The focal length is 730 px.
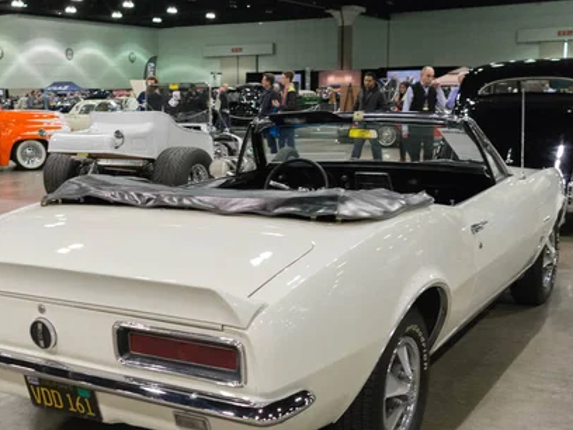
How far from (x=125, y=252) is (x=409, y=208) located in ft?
3.66

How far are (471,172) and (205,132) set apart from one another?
610 centimetres

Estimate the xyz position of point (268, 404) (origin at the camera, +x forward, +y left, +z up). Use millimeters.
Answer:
(2032, 49, -529)

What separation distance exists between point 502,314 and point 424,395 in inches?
82.5

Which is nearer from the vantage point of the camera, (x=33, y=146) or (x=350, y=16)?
(x=33, y=146)

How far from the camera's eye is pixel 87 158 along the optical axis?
28.4 feet

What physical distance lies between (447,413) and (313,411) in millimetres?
1337

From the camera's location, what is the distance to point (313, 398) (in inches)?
84.5

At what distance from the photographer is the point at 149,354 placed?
7.19 feet

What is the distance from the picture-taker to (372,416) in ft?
8.31

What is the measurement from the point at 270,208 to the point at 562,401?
1.75m

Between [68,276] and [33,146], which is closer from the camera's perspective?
[68,276]

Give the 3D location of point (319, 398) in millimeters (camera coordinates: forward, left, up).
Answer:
(2189, -99, -550)

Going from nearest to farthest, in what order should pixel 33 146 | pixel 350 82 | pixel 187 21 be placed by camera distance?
1. pixel 33 146
2. pixel 350 82
3. pixel 187 21

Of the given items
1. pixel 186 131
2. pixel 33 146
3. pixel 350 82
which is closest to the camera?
pixel 186 131

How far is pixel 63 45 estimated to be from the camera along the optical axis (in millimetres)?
35925

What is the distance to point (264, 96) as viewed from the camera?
12339 millimetres

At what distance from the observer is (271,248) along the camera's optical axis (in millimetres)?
2441

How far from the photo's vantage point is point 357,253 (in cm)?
241

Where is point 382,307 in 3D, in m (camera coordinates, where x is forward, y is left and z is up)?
(2.46, -0.32, -0.31)

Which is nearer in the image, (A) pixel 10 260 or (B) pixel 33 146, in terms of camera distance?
(A) pixel 10 260

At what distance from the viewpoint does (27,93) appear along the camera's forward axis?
32.6m

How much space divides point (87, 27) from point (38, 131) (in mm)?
25114
